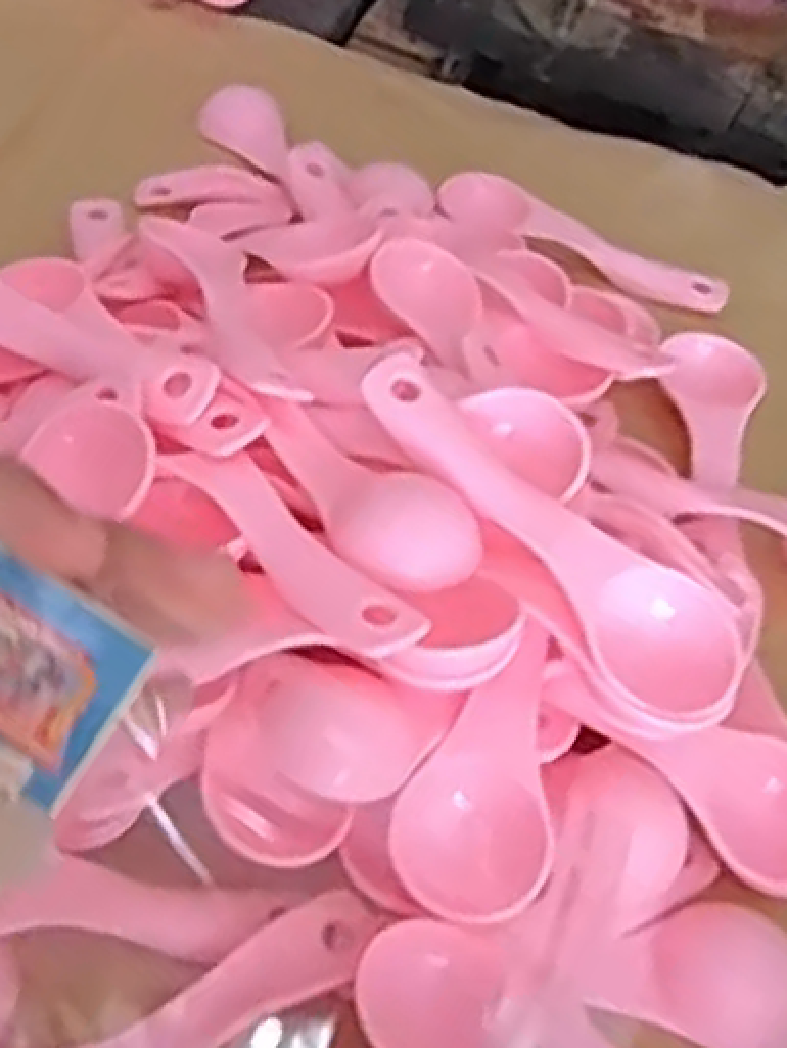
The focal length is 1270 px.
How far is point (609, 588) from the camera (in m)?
0.301
